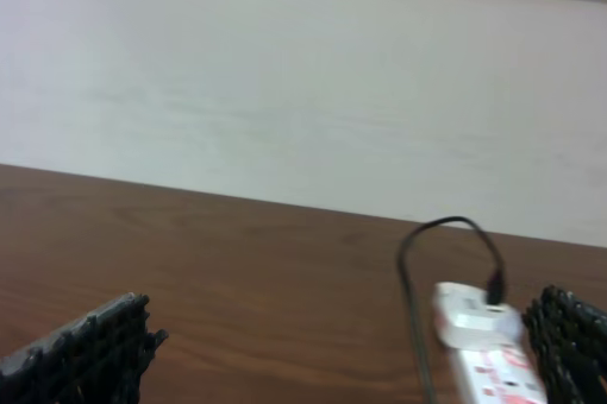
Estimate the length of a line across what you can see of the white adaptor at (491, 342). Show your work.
True size: about 6.7 cm
Edge pixels: (450, 356), (520, 334)
Size in pixels = sqrt((520 - 450)^2 + (356 - 334)^2) = 73 px
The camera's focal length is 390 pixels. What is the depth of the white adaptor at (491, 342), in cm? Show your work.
Distance from the camera = focal length * true size / size in pixels = 390 * 6.7 / 73 = 35.8 cm
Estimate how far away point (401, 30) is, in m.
0.540
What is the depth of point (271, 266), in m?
0.473
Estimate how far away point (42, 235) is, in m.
0.490
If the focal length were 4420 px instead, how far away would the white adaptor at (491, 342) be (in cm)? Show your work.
Distance from the camera = focal length * true size / size in pixels = 4420 * 6.7 / 73 = 405.7 cm
